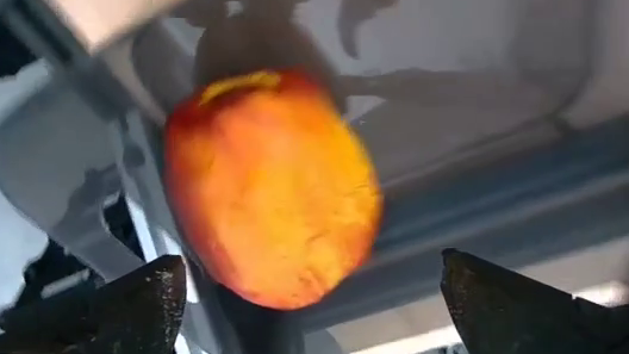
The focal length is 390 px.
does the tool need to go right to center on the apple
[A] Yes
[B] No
[B]
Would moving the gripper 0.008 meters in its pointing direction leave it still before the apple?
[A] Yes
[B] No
[A]
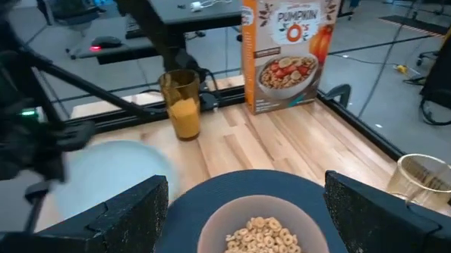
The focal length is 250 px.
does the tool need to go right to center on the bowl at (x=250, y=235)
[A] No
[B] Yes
[B]
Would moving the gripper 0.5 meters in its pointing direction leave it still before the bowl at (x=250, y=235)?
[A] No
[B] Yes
[A]
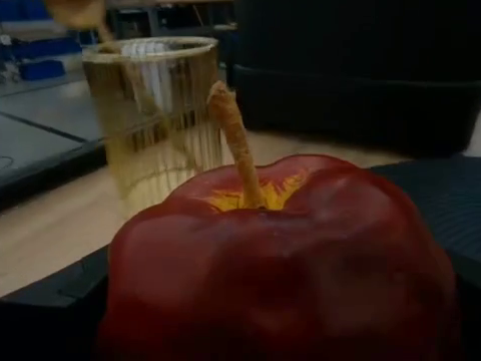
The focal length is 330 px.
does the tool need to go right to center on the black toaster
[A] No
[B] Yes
[B]
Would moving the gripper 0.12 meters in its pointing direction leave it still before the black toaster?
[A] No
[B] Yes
[B]
